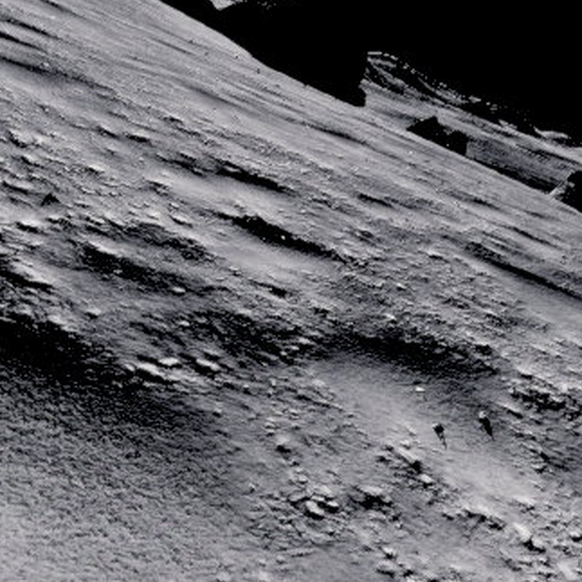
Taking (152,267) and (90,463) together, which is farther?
(152,267)

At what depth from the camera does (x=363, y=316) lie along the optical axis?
2.80 metres

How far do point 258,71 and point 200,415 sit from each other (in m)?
12.0

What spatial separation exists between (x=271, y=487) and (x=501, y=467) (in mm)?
955

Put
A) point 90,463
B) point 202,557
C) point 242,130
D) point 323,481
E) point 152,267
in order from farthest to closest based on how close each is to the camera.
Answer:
point 242,130, point 152,267, point 323,481, point 90,463, point 202,557

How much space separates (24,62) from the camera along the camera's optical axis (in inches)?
194

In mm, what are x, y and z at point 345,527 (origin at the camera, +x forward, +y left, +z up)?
(1541, -143, -625)

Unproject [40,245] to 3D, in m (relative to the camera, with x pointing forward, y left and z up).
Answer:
(2.25, 0.98, 0.18)

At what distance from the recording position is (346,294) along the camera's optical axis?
2971 mm

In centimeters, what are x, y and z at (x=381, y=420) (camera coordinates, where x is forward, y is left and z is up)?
(205, -32, -46)

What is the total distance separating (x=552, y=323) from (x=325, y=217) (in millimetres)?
1682

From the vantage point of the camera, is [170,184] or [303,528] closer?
[303,528]

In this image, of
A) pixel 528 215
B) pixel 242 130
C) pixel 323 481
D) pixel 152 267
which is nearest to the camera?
pixel 323 481

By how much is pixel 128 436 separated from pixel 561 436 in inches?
72.0

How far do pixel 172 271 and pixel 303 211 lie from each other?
5.62ft

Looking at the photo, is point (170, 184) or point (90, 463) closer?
point (90, 463)

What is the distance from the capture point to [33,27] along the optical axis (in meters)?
6.60

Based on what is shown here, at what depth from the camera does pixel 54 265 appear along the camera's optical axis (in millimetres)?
2162

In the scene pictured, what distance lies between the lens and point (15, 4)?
7.72 metres

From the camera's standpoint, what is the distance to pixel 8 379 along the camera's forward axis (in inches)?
61.1

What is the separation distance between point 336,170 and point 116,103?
7.06 ft

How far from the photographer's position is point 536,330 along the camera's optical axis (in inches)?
141

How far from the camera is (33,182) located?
276cm
